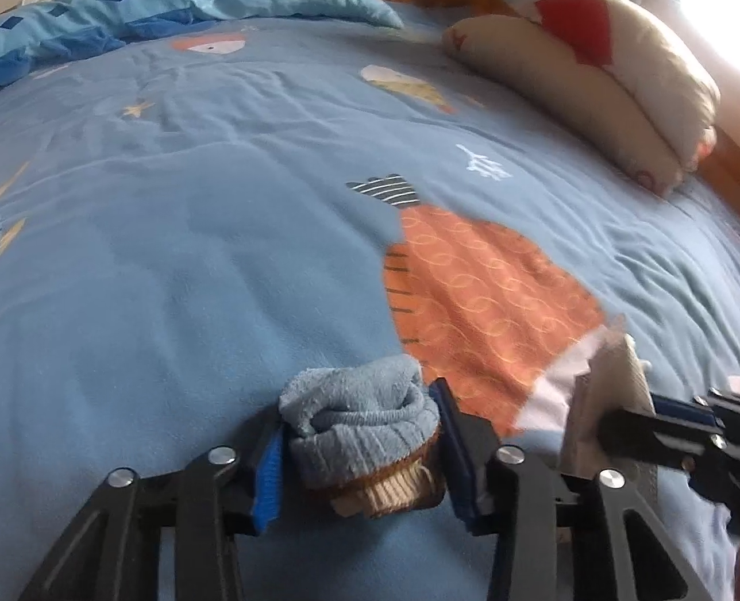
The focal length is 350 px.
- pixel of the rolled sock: x=353, y=412
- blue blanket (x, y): x=192, y=292
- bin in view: no
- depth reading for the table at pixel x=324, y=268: can't see any table
